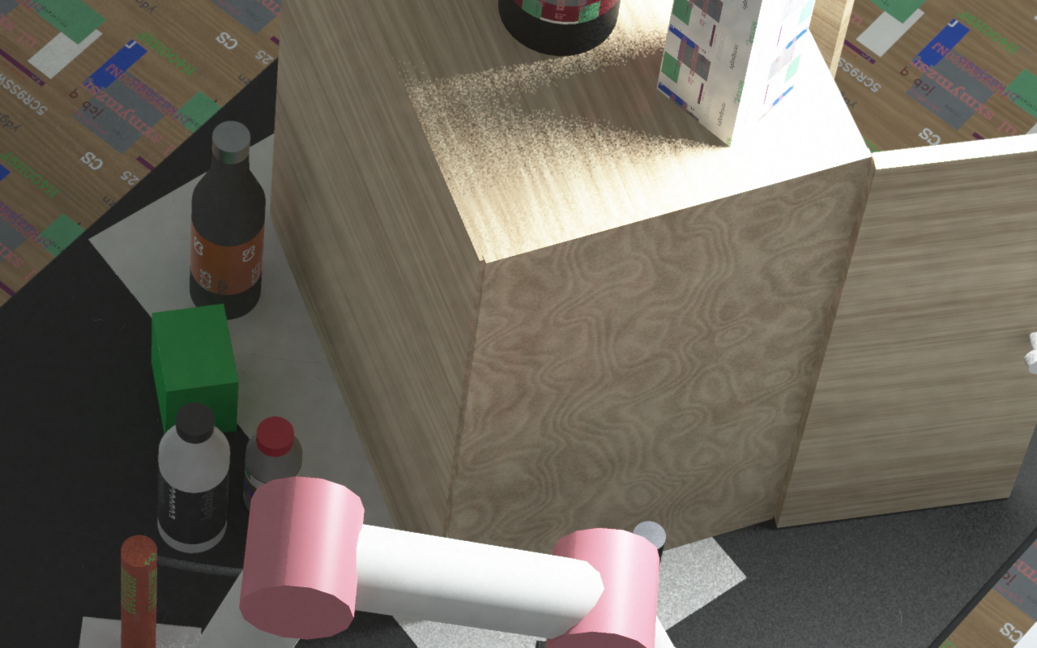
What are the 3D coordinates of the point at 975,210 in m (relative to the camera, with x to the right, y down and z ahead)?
(0.335, -0.083, 3.093)

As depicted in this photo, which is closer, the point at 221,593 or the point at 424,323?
the point at 424,323

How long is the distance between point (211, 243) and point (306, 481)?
27.04 inches

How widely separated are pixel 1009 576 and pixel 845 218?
1.516 metres

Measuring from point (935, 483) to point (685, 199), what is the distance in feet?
1.853

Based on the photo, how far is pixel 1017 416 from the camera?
3.385m

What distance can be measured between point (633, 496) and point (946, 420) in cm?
25.8

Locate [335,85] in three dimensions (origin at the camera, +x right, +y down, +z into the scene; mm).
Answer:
(-139, -182, 3226)

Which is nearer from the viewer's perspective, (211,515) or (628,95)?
(628,95)

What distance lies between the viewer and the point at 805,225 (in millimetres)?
3073

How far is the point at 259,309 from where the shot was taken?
11.634 feet

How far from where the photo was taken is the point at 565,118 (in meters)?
3.018

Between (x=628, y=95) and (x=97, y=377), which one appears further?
(x=97, y=377)

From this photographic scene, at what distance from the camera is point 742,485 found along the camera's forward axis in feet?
11.175

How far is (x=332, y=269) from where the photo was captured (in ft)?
11.195

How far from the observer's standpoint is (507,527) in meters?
3.314

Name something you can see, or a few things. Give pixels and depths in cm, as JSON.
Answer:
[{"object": "block", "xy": [194, 364], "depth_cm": 342.1}]

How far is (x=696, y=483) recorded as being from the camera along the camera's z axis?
3.372 metres
